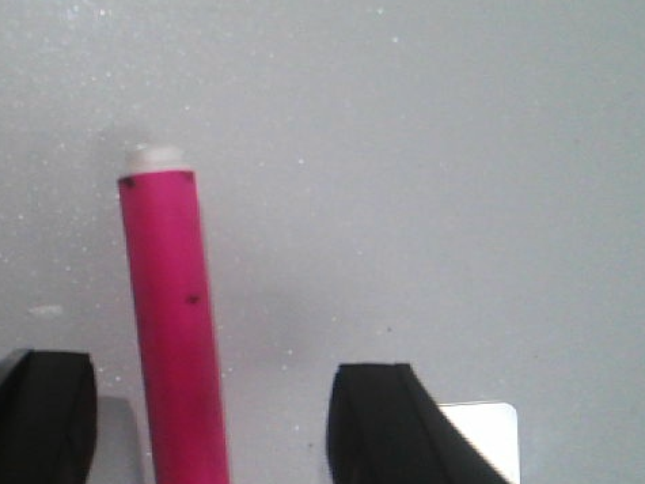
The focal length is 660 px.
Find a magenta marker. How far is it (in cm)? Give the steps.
Location: (158, 196)
Edge pixels: (146, 383), (217, 374)
Span in pixels = sqrt((217 - 146)**2 + (383 - 374)**2) = 72 px
Real span ~ 1.5 cm
Depth = focal length * real span / span in pixels = 660 * 1.5 / 72 = 13.8 cm
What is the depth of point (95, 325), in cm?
14.5
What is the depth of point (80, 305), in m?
0.14
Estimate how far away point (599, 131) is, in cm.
15.1
